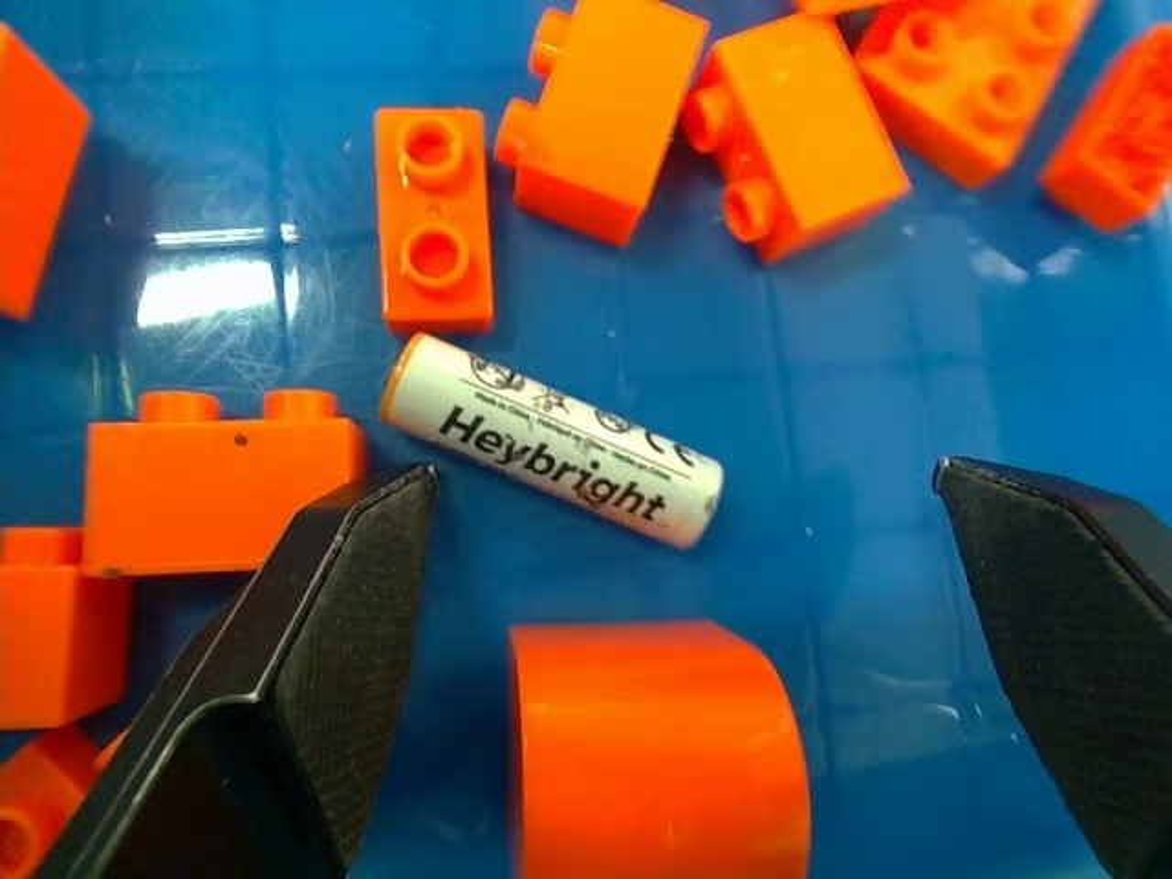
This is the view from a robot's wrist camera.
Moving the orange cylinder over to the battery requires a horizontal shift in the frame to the left.
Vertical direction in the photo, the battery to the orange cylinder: down.
